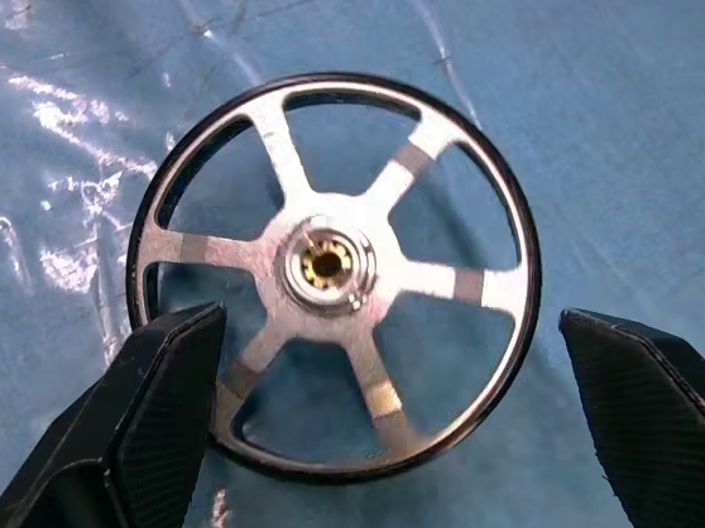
Seen from the camera, point (655, 220) lies further off than point (384, 420) by about 53mm.
The distance from the camera to point (162, 489) comes out to 67mm.
Between point (287, 108) and point (658, 229), the one that lies farther from the camera is point (658, 229).
Between the rotor @ (335, 268) and point (226, 349), the lens is nearest to the rotor @ (335, 268).
From the rotor @ (335, 268) to point (384, 420) it is 33mm.
